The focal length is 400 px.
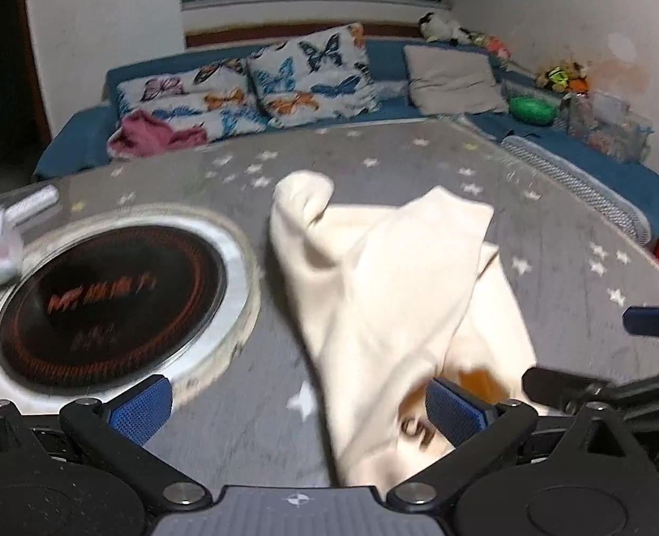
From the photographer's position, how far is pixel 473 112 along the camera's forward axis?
193.8 cm

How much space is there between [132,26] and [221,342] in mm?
1921

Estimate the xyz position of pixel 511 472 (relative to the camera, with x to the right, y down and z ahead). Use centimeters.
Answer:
(3.5, 3.7, 6.1)

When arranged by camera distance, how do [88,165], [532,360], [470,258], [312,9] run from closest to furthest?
[532,360]
[470,258]
[88,165]
[312,9]

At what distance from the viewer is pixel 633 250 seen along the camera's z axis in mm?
380

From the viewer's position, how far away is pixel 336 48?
173.6 centimetres

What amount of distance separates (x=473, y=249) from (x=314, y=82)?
168.2cm

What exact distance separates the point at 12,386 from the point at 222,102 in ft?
5.339

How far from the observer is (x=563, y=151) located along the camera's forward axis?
152.7cm

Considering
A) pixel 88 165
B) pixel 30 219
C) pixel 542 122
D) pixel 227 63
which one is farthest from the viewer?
pixel 542 122

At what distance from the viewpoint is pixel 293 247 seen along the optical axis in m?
0.286

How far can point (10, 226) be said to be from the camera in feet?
1.100

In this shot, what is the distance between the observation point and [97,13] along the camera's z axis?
1362 mm

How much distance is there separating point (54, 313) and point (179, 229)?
0.510 feet

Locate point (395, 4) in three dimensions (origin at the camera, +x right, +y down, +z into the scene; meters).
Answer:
(0.499, -1.862, 2.345)

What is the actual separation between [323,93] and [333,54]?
216 mm

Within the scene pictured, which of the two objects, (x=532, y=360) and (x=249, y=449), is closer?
(x=249, y=449)

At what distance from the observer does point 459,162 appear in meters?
0.540

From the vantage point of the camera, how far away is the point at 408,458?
184mm

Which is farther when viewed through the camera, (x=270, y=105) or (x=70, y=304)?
(x=270, y=105)

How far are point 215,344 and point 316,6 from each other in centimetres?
254.3

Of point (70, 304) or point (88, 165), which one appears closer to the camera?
point (70, 304)

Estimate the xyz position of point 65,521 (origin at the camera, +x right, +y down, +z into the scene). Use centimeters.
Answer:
(-3.9, 3.8, 4.1)
